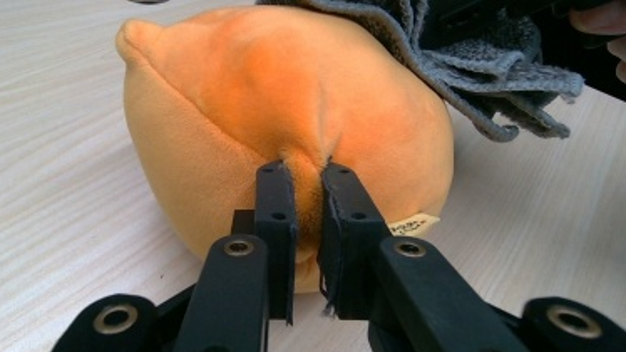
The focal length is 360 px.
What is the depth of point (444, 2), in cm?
15.1
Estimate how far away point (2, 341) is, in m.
0.14
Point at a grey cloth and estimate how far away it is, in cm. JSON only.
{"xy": [484, 72], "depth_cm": 14.7}
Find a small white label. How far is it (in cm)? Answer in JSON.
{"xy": [415, 225], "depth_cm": 11.4}
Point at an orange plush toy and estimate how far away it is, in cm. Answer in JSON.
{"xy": [265, 84], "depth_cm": 9.6}
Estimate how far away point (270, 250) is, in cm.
7.8
